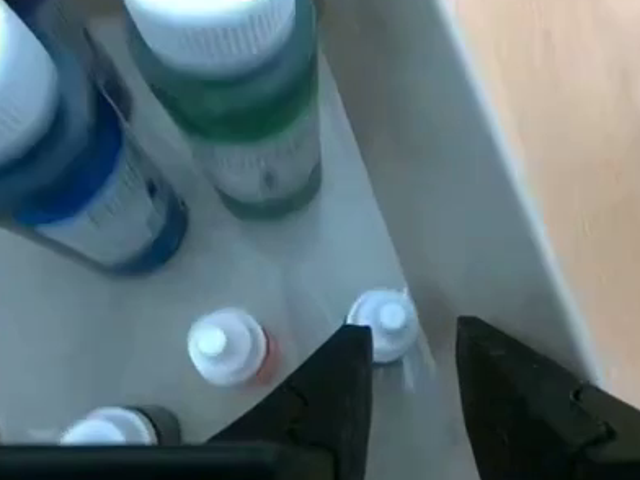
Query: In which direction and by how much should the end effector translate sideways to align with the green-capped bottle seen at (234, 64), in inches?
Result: left: 1.2 in
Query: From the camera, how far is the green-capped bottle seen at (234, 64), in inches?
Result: 3.4 in
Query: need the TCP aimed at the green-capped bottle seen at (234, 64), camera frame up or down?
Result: up
